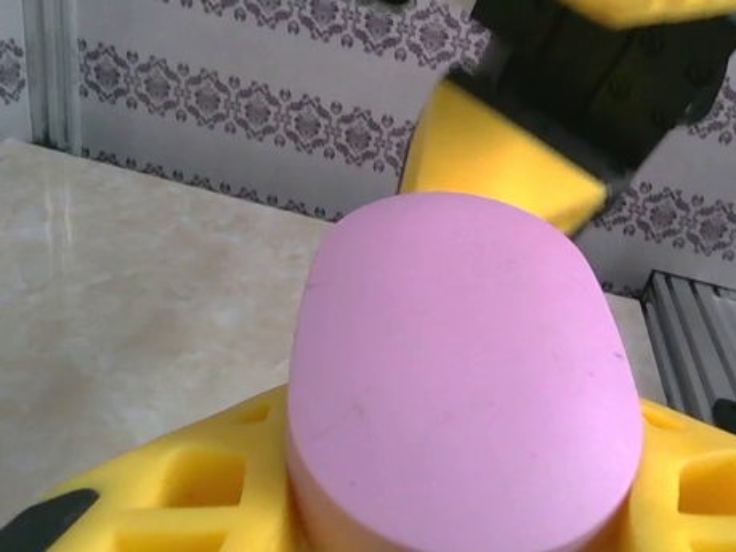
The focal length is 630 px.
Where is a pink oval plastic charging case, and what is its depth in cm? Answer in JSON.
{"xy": [467, 429], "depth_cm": 6.3}
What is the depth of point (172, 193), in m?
0.660
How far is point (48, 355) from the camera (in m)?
0.435
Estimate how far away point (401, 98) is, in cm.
69.1
